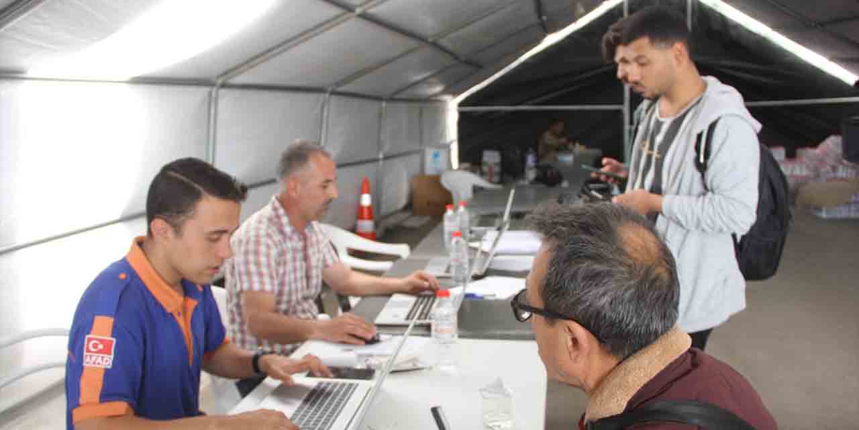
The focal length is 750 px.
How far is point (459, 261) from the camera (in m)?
3.238
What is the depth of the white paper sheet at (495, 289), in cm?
297.5
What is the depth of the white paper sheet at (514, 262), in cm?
341.0
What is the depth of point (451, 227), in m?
3.955
